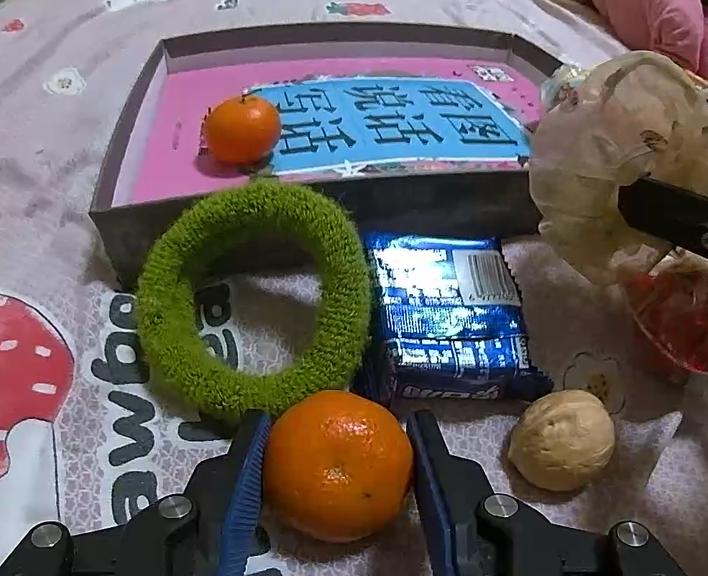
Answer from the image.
<question>How far away from the viewer does the mandarin at column 338, row 467 sit? I need it in inches. Roughly is fine.</question>
<answer>~4 inches</answer>
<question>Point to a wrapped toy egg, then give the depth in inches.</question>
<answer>No wrapped toy egg in this image</answer>
<question>Find the grey box. Give the pixel, then the depth in inches.</question>
<answer>column 458, row 200, 7 inches</answer>
